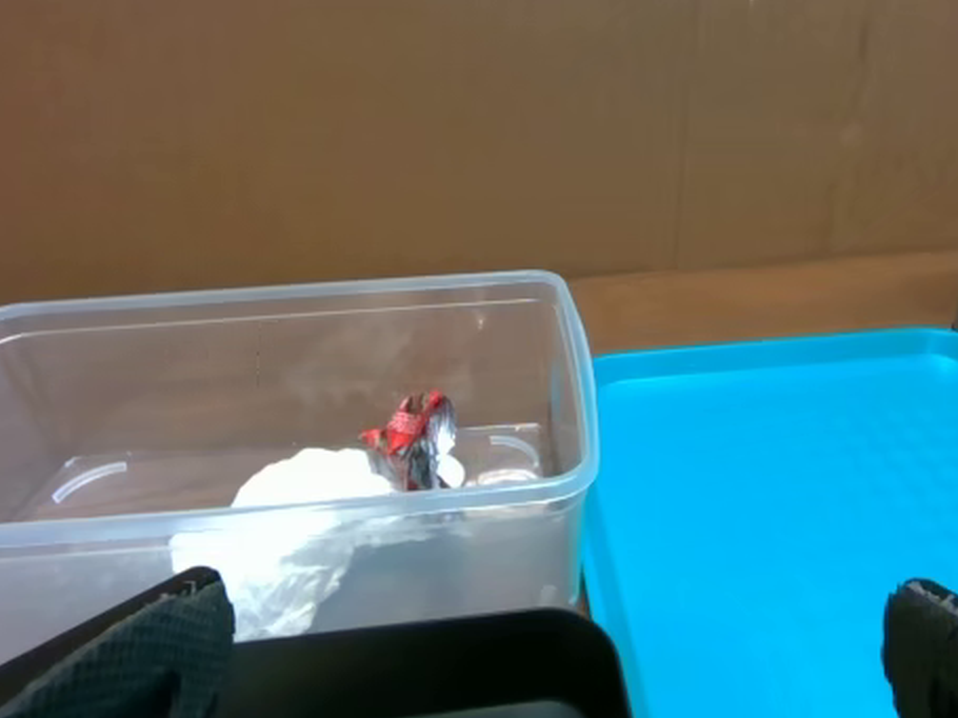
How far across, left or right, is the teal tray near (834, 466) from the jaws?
It comes to 15 cm right.
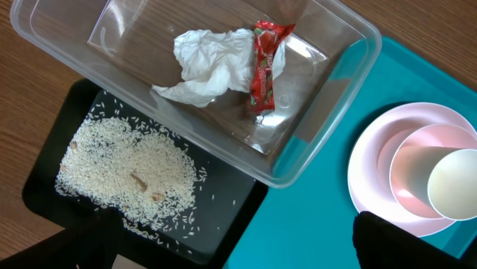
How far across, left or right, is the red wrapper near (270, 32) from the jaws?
It comes to 4 cm right.
